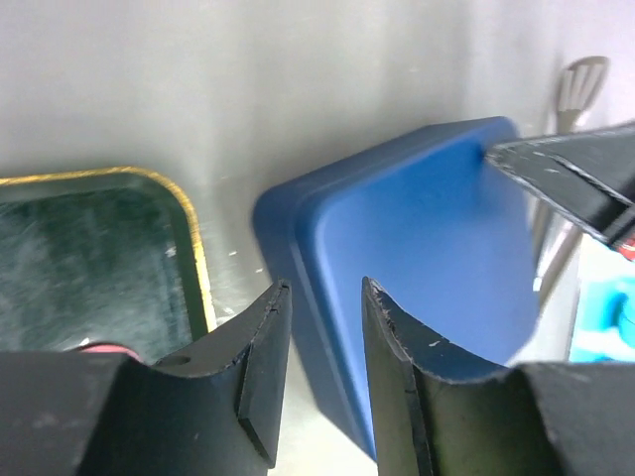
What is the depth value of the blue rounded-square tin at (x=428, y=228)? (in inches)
8.7 in
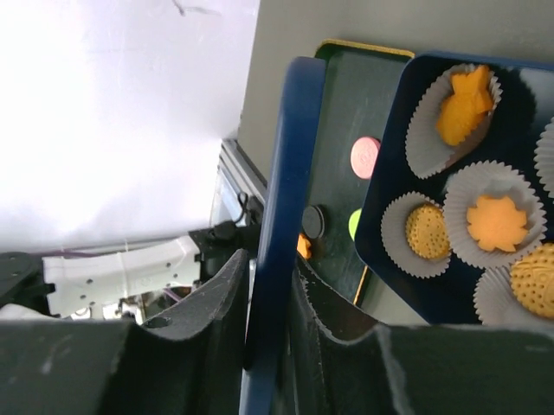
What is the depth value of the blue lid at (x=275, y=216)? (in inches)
4.1 in
